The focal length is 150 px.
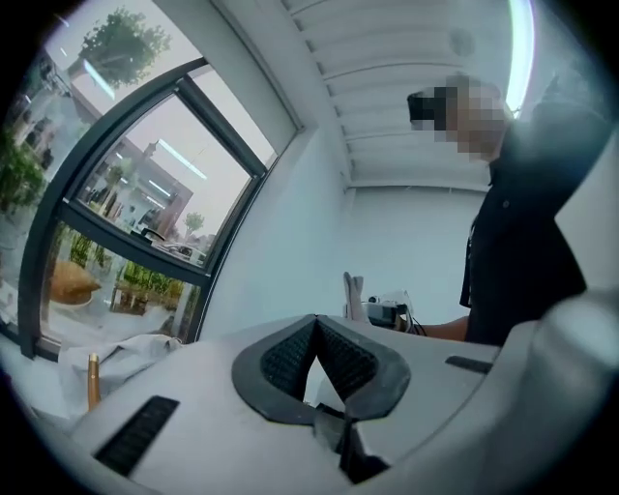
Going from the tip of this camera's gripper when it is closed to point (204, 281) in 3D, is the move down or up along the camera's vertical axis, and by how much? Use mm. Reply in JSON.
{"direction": "down", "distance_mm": 159}

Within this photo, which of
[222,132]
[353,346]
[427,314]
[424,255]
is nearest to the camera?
[353,346]

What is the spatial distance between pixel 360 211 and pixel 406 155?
91.4cm

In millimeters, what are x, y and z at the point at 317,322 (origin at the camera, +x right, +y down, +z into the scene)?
(4, 56, 97)

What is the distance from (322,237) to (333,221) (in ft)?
1.027

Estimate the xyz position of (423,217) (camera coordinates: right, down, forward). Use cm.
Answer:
(131.0, -33.1, 147.1)

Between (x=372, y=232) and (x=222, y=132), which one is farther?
(x=372, y=232)

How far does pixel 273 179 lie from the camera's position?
3.215 feet

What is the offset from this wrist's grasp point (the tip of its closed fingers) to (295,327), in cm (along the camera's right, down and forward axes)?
(-1.9, -0.1, -2.4)

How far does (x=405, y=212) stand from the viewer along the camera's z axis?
157.8cm

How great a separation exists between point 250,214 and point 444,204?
6.965ft

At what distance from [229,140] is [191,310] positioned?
1.089 meters

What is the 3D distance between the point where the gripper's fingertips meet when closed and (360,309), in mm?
104

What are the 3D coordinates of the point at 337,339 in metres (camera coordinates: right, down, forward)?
(0.015, 0.058, 0.080)

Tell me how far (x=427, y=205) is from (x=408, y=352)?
6.807ft

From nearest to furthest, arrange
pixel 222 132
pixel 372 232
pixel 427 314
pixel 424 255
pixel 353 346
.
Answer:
pixel 353 346 → pixel 222 132 → pixel 427 314 → pixel 424 255 → pixel 372 232

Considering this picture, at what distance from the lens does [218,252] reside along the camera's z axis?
78.1cm

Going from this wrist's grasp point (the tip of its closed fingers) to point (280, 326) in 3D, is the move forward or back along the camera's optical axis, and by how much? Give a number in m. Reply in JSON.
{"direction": "back", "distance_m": 0.024}

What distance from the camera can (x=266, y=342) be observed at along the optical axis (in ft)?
0.216

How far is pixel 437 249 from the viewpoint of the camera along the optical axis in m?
1.268

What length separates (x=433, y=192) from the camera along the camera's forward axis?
5.011 feet

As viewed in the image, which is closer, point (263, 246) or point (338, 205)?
point (263, 246)

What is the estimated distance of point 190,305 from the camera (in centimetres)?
73.2

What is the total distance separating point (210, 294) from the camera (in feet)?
2.332

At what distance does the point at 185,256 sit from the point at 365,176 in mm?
2180

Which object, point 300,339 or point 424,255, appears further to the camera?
point 424,255

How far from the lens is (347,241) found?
5.533 ft
